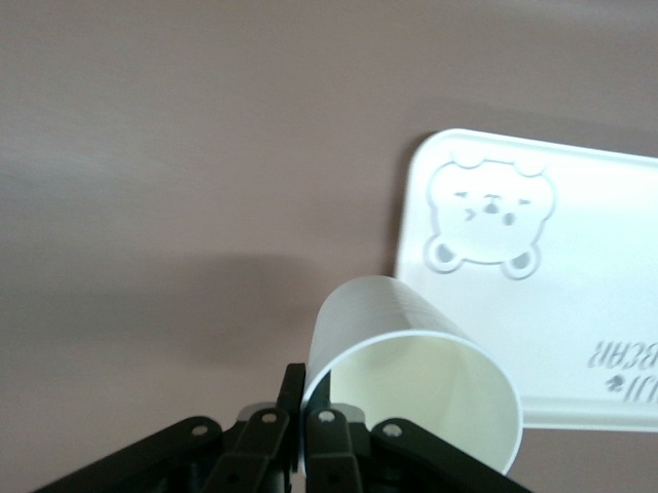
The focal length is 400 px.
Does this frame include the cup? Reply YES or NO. YES.
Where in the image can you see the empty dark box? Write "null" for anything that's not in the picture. null
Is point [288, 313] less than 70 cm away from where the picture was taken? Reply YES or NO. YES.
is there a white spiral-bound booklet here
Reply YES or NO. NO.
